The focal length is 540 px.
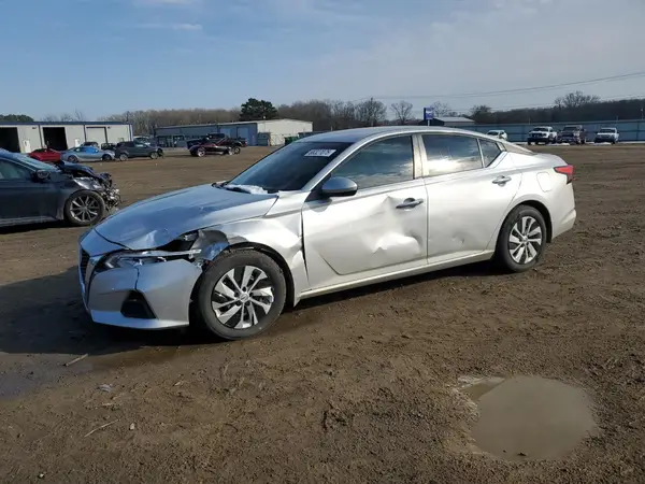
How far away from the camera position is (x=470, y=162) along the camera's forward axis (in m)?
5.54

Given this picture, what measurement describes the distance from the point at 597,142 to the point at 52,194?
57.8 m

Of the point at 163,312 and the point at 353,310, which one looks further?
the point at 353,310

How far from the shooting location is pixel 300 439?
293cm

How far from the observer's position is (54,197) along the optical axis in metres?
9.89

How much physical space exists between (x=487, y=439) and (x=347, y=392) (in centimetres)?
91

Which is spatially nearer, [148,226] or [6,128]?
[148,226]

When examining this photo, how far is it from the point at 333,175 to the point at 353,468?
2719 mm

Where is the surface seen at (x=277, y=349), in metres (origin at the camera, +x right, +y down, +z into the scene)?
(-0.35, 0.83, 4.16)

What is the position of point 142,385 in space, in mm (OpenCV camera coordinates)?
(-1217, 970, 3627)

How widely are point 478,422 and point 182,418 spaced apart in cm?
173

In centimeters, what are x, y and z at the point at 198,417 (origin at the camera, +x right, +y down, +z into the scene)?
(-74, 104, 319)

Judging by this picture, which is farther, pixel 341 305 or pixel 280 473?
pixel 341 305

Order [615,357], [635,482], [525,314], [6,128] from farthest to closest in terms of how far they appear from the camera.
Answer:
1. [6,128]
2. [525,314]
3. [615,357]
4. [635,482]

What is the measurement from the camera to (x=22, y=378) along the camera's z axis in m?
3.82

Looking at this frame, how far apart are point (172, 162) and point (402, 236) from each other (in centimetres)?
3841

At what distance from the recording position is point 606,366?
3.68m

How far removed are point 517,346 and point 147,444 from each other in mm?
2678

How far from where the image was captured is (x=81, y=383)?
12.1 feet

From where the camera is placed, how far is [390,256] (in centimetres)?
493

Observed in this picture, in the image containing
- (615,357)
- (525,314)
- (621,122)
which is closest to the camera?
(615,357)

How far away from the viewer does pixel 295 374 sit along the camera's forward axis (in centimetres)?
371

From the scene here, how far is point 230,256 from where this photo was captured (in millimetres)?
4207
